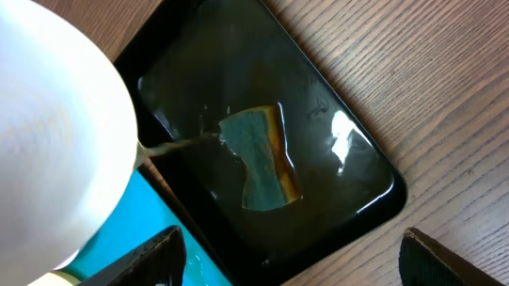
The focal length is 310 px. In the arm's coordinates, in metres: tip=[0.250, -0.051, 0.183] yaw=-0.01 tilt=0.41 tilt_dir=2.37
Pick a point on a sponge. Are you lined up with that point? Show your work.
Sponge: pixel (261, 155)
Where the gripper would land: (355, 141)
Error right in the image ≈ -0.083 m
Error up in the image ≈ -0.016 m
Image right, in the arm's axes = (cos(yaw), sin(yaw)) = (cos(-0.01), sin(-0.01)) = (1.000, -0.010)
Image up, in the arm's axes = (-sin(yaw), cos(yaw)) = (0.010, 1.000)
Move = error right * image right + error up * image up = -0.083 * (1.000, -0.010) + (-0.016) * (0.010, 1.000) = (-0.083, -0.015) m
Goal = tip + move = (0.250, -0.051) + (-0.083, -0.015) = (0.167, -0.066) m
Distance to move = sqrt((-0.083)^2 + (-0.015)^2) = 0.084 m
Lined up (within 0.02 m)? 0.084 >= 0.02, so no
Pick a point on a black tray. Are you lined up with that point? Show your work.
Black tray: pixel (392, 184)
Where the gripper would land: (355, 141)
Error right in the image ≈ 0.034 m
Error up in the image ≈ -0.037 m
Image right, in the arm's axes = (cos(yaw), sin(yaw)) = (cos(-0.01), sin(-0.01)) = (1.000, -0.010)
Image up, in the arm's axes = (-sin(yaw), cos(yaw)) = (0.010, 1.000)
Move = error right * image right + error up * image up = 0.034 * (1.000, -0.010) + (-0.037) * (0.010, 1.000) = (0.034, -0.037) m
Goal = tip + move = (0.250, -0.051) + (0.034, -0.037) = (0.284, -0.088) m
Distance to move = sqrt(0.034^2 + (-0.037)^2) = 0.050 m
Lined up (within 0.02 m)? 0.050 >= 0.02, so no
